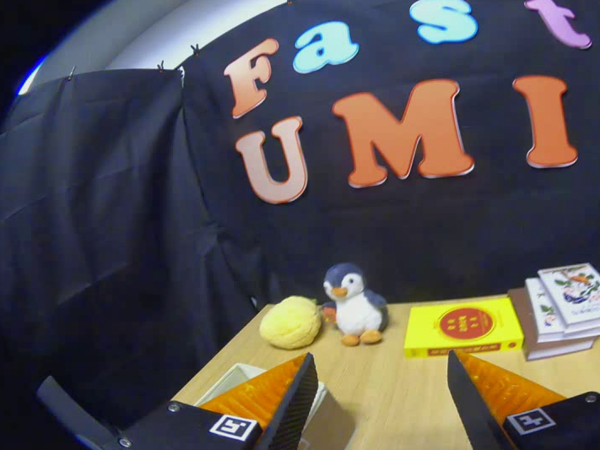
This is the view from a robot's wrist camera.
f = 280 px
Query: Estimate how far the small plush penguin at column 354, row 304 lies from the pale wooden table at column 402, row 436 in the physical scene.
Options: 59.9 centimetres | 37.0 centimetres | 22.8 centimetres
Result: 37.0 centimetres
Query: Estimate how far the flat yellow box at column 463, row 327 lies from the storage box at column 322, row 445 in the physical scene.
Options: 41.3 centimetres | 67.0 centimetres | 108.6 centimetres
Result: 41.3 centimetres
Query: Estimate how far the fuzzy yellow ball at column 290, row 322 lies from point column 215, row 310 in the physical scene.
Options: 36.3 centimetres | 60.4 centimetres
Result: 60.4 centimetres
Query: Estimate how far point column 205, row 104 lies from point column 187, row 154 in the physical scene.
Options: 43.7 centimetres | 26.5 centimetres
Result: 26.5 centimetres
